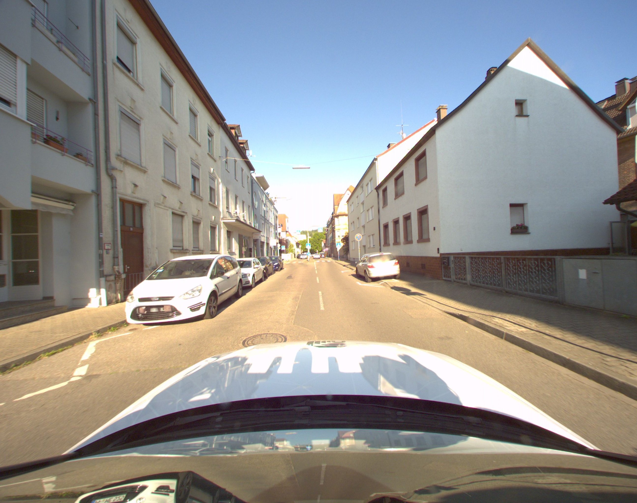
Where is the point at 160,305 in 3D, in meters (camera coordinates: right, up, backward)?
(-3.48, -1.18, -5.11)

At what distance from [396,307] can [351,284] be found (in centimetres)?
524

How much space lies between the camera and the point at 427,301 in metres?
7.28

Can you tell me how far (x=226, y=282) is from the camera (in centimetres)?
722

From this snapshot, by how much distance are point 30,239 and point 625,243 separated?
90.7 ft

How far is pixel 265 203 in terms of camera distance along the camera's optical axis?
121 ft

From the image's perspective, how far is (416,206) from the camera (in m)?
13.3

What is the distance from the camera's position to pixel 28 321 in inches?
222

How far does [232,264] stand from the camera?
834cm

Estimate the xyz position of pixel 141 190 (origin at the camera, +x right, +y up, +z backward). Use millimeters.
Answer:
(-7112, 2301, -9324)

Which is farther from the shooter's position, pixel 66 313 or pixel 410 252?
pixel 410 252

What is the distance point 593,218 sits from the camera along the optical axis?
39.2ft

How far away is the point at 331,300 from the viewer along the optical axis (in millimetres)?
7560

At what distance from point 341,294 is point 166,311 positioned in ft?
17.7

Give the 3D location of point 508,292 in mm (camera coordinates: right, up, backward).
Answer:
(5722, -1277, -7334)

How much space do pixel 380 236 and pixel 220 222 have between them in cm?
1301

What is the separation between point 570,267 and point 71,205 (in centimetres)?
1322

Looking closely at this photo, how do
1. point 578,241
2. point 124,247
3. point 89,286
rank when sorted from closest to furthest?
1. point 89,286
2. point 124,247
3. point 578,241

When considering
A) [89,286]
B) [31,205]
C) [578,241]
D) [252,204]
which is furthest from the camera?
[252,204]

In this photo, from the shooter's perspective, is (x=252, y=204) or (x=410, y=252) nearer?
(x=410, y=252)

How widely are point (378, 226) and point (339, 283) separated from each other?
36.9 ft

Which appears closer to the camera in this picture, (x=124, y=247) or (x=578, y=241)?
(x=124, y=247)

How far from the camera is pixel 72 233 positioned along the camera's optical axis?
717 cm
